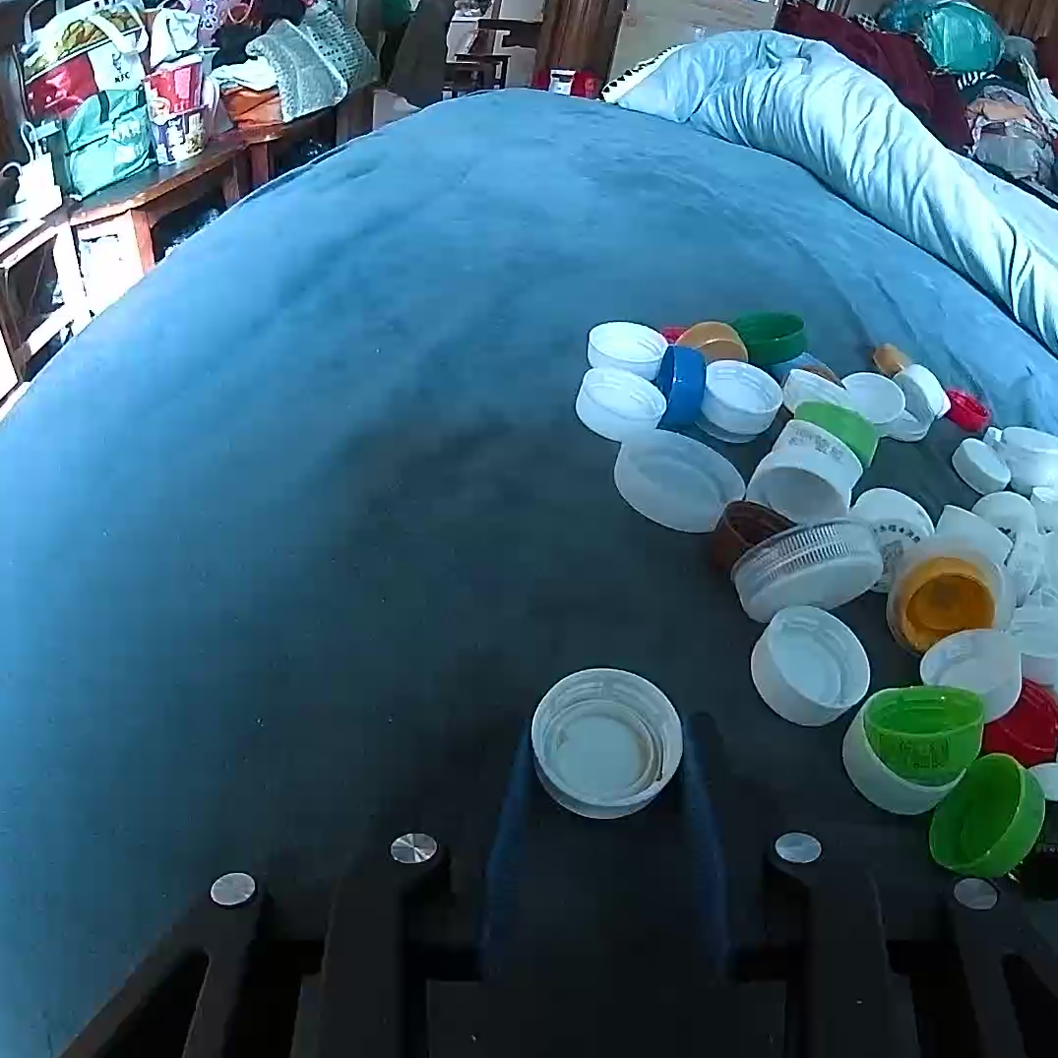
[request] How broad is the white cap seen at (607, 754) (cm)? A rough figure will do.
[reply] 3
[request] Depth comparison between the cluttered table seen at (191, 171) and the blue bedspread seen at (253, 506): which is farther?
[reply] cluttered table
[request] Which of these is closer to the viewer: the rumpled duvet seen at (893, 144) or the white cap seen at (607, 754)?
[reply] white cap
